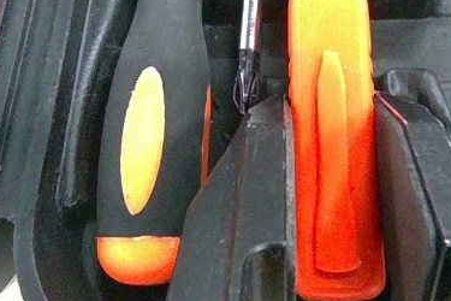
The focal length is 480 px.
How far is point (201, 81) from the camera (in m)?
0.10
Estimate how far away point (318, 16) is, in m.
0.09
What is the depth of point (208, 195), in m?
0.07
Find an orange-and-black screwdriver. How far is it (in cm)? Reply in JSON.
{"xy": [148, 145], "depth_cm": 9.5}
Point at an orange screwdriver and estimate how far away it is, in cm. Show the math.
Location: (331, 54)
Edge pixels: (288, 66), (371, 63)
Apparent size = √((371 - 288)² + (66 - 63)²) = 83 px
Actual size ≈ 1.5 cm
Depth = focal length × actual size / apparent size = 480 × 1.5 / 83 = 8.7 cm
